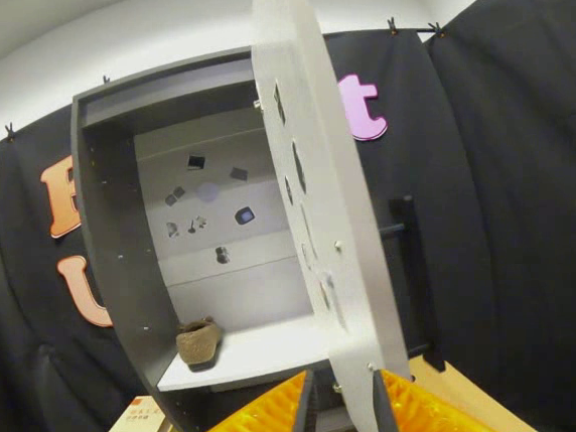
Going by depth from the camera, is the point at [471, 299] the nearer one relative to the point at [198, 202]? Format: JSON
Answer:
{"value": false}
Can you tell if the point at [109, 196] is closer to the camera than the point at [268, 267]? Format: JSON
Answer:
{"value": true}
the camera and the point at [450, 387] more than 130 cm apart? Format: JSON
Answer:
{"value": false}
